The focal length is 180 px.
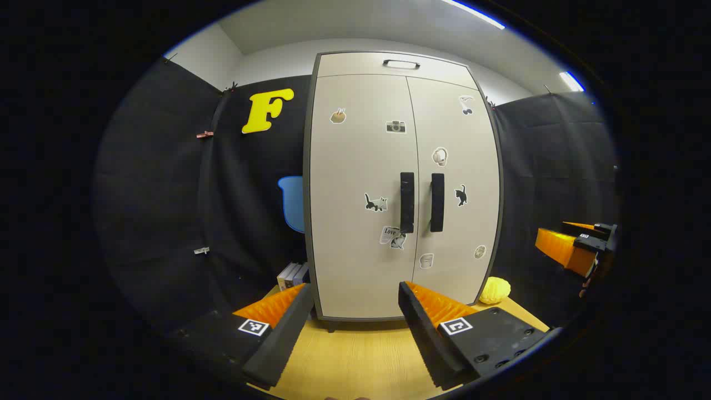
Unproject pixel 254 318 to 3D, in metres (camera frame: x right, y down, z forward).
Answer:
(-0.063, 0.084, 0.077)

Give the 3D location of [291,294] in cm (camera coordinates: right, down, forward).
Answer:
(-5.1, 8.6, 12.1)

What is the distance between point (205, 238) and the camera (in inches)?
27.59

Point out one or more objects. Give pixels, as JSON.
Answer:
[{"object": "wood counter", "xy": [355, 355]}]

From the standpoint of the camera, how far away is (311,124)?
1.292 feet

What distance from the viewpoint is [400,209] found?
39.8 cm

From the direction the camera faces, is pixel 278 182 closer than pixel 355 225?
No

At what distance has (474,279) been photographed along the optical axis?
0.381 m

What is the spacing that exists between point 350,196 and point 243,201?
671mm

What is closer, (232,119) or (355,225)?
(355,225)

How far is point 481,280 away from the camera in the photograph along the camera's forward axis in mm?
377

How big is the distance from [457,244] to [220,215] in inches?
41.74

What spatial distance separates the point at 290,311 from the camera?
0.094 metres

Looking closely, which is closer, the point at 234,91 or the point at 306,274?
the point at 306,274

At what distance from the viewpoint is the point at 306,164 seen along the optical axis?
1.309ft

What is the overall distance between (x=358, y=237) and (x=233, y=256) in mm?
829

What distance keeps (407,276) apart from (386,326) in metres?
0.361

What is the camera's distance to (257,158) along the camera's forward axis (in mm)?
776
